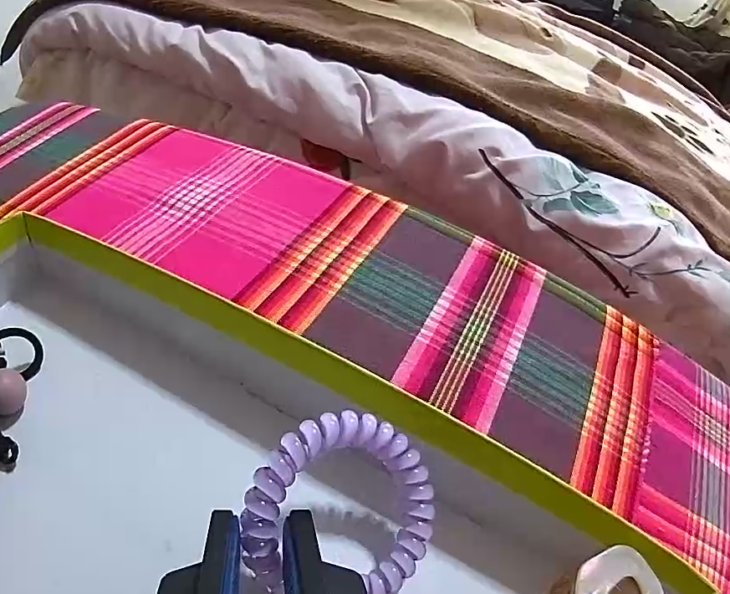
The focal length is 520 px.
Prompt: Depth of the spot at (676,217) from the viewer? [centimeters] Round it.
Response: I'd estimate 47 cm.

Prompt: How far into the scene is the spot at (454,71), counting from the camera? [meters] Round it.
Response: Maybe 0.57 m.

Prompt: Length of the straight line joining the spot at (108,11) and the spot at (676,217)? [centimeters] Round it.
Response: Looks like 70 cm.

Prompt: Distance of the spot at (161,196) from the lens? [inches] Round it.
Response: Looks like 9 in.

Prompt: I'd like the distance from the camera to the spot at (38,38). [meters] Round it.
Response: About 0.56 m from the camera.

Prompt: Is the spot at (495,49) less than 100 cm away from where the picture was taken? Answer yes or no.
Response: Yes.

